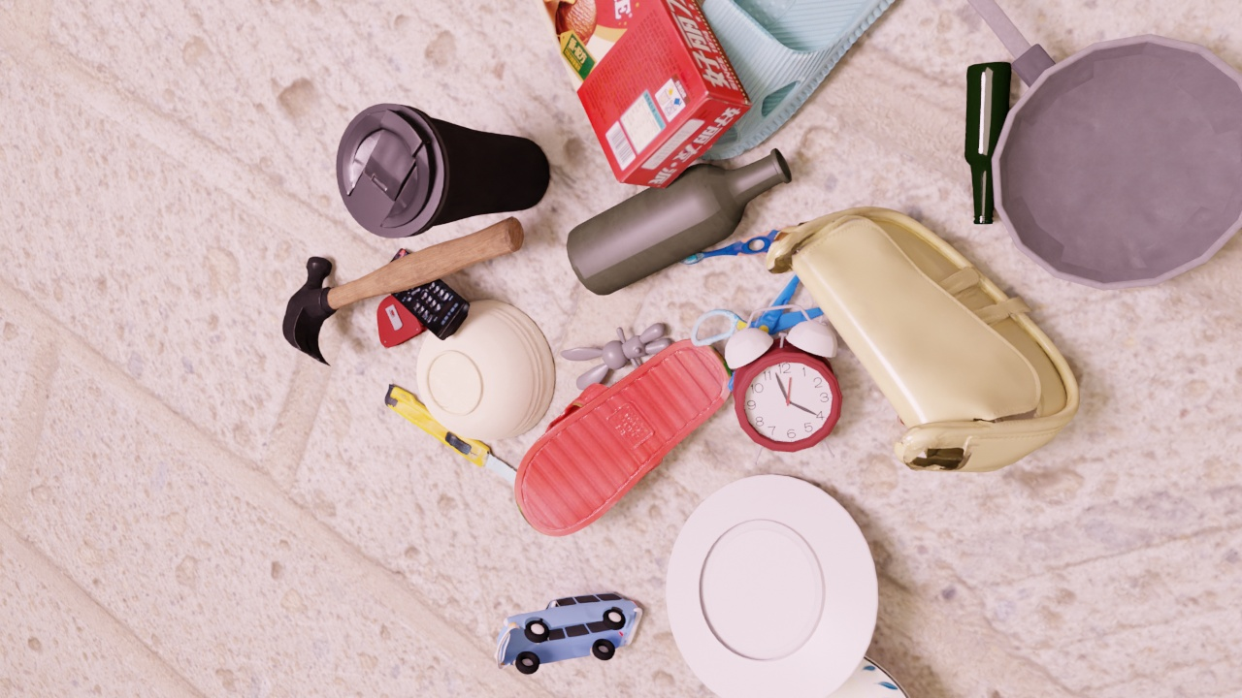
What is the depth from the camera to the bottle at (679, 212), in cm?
79.1
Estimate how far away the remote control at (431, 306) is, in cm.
91.2
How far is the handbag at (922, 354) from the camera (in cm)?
68.1
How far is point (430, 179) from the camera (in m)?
0.738
